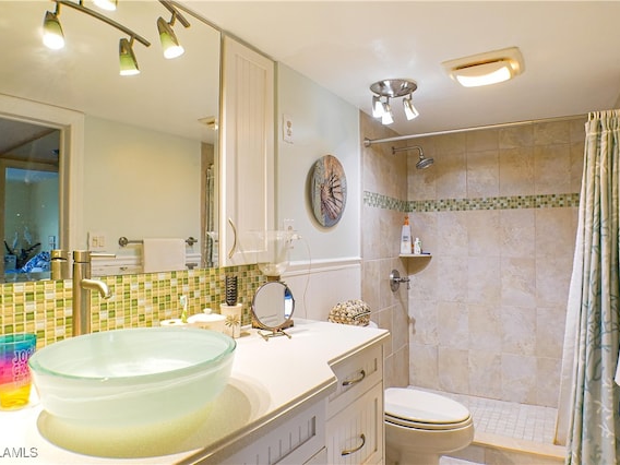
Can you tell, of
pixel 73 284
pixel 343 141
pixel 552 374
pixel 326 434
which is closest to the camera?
pixel 73 284

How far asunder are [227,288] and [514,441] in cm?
209

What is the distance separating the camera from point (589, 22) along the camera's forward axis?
161 cm

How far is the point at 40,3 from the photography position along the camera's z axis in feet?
3.74

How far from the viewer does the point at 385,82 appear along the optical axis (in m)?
2.22

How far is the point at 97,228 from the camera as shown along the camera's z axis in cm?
127

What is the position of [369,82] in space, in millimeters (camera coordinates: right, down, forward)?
(327, -825, 2224)

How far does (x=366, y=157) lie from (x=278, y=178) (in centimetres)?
101

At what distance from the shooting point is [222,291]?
1689 mm

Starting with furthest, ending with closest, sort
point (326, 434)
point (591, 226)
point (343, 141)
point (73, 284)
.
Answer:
point (343, 141)
point (591, 226)
point (326, 434)
point (73, 284)

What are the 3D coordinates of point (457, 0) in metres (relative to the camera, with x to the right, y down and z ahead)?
(0.54, -0.84, 1.47)

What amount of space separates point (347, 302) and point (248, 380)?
1.23 metres

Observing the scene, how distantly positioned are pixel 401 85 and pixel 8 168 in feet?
6.16

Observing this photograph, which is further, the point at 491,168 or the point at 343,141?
the point at 491,168

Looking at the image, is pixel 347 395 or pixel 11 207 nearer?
pixel 11 207

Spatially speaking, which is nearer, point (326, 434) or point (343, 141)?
point (326, 434)

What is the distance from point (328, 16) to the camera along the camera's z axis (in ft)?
5.17

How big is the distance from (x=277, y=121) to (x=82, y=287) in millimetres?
1185

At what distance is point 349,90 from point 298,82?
14.8 inches

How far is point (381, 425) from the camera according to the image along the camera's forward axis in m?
1.66

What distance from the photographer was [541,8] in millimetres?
1512

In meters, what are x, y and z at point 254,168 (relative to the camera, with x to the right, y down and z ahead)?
(-0.25, -0.28, 1.80)

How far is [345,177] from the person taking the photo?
97.7 inches
